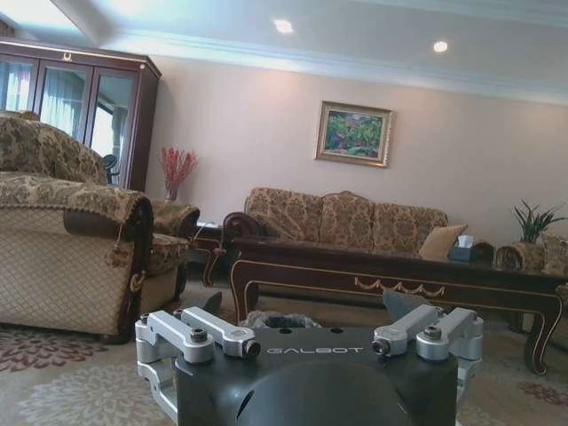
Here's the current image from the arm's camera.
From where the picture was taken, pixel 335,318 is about 240.1 centimetres away.
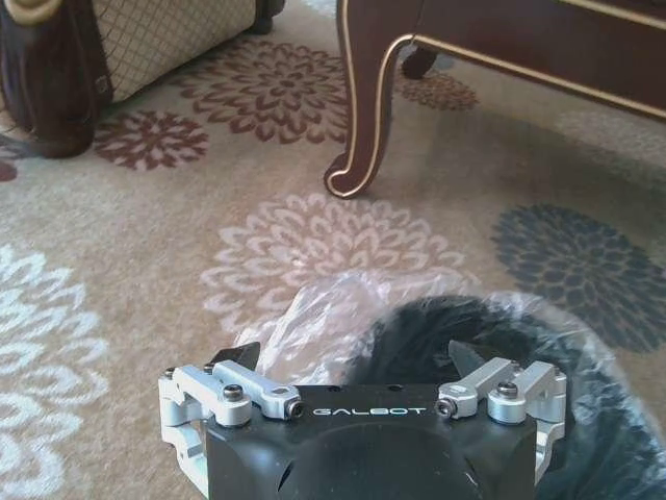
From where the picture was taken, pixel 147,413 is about 46.6 centimetres away.
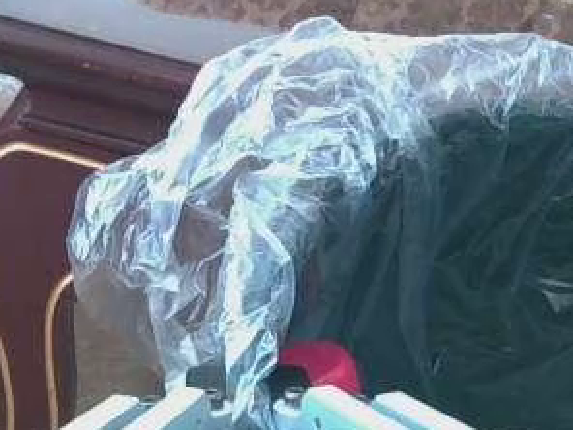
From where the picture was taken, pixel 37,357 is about 64.6 centimetres away.
